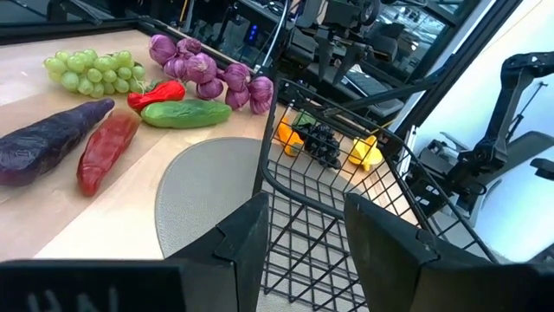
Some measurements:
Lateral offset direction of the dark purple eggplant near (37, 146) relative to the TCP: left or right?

Left

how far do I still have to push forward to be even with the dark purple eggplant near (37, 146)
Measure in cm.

13.1 cm

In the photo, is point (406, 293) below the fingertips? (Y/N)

Y

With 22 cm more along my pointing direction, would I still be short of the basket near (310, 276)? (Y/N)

N

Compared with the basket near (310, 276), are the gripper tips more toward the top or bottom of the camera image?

Top

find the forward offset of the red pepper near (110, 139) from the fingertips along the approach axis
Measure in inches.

7.4 in

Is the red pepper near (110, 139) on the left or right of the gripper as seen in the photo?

Left

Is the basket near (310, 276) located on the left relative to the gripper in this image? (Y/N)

N

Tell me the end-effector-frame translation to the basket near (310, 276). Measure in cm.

Right by 2.4 cm / down by 17.9 cm / forward by 15.6 cm

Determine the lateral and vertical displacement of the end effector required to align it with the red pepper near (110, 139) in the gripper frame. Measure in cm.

Left by 19.2 cm / down by 2.8 cm

